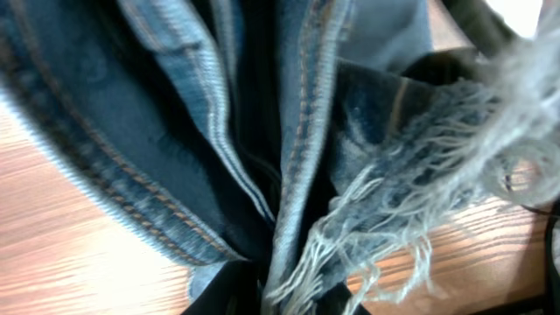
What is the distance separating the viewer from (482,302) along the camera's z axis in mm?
385

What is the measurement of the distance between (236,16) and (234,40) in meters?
0.019

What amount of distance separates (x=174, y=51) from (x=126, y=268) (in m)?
0.229

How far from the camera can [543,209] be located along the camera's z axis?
353 mm

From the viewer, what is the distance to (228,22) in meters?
0.227

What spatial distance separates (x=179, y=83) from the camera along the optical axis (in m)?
0.233

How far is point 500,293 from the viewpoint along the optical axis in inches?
15.14

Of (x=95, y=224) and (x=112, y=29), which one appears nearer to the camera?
(x=112, y=29)

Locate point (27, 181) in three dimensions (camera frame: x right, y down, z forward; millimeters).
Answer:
(-234, 21, 260)

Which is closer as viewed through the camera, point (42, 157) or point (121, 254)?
point (42, 157)

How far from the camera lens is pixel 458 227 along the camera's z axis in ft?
1.125

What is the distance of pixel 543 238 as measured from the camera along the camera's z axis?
367 millimetres

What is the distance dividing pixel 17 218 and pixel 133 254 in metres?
0.109

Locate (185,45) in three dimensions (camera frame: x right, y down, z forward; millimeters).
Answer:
(-76, -89, 224)

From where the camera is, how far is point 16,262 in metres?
0.281

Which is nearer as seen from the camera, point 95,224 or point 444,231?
point 95,224

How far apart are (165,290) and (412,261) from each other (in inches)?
11.54

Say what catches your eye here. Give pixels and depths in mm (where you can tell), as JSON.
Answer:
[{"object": "frayed white hem", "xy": [395, 175]}, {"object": "jeans", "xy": [175, 131], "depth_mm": 237}]
